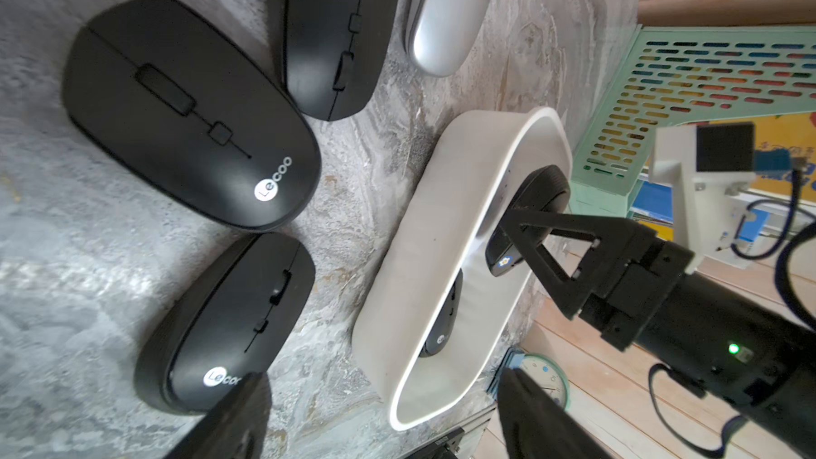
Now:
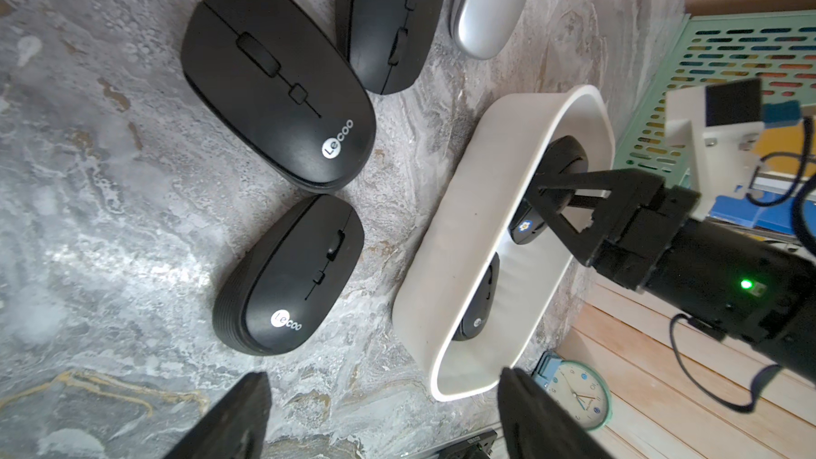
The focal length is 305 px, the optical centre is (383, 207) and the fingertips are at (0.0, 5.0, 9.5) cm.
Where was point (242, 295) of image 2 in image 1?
[167, 356]
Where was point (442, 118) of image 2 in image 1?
[399, 137]
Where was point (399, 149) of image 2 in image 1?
[353, 173]
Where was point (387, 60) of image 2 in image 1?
[331, 86]
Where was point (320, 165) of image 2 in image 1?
[254, 208]
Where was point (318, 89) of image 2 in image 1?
[246, 126]
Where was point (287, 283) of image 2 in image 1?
[221, 336]
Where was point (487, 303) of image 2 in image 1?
[450, 319]
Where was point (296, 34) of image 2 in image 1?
[216, 64]
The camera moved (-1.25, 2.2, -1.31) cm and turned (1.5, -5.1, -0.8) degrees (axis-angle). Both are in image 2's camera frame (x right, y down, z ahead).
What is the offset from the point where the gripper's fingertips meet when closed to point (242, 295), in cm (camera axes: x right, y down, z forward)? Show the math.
In image 1: (167, 356)
Lens distortion: small
With the camera's turn undone = (167, 356) rotated by (-1.5, 5.1, 0.8) degrees = (201, 355)
Shift in y = 355 − 295 = 60 px
Pixels from centre = 355 − 207 = 148 px
Depth = (focal length × move down − pixels from centre × move ahead) / shift = (305 × 2.2 − 148 × (-1.31)) / 60 = (671 − (-193.88)) / 60 = 864.88 / 60 = 14.4 cm
Right of the camera ≈ -6.6 cm
Down from the camera ≈ 3.9 cm
Offset = (right, down, depth) − fingertips = (-6.6, 3.9, 14.4) − (0.0, 5.0, 9.5) = (-6.6, -1.1, 4.9) cm
Between the fingers? no
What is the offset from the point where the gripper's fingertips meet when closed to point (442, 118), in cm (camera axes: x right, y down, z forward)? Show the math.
In image 1: (399, 137)
Lens distortion: small
With the camera's turn undone = (399, 137) rotated by (-1.5, 5.1, 0.8) degrees = (427, 145)
Shift in y = 145 − 118 = 27 px
Pixels from centre = 145 − 207 = -62 px
Depth = (focal length × move down − pixels from centre × move ahead) / shift = (305 × 2.2 − (-62) × (-1.31)) / 27 = (671 − 81.22) / 27 = 589.78 / 27 = 21.8 cm
Right of the camera ≈ 4.2 cm
Down from the camera ≈ -6.0 cm
Offset = (right, down, depth) − fingertips = (4.2, -6.0, 21.8) − (0.0, 5.0, 9.5) = (4.2, -11.0, 12.3) cm
Between the fingers? no
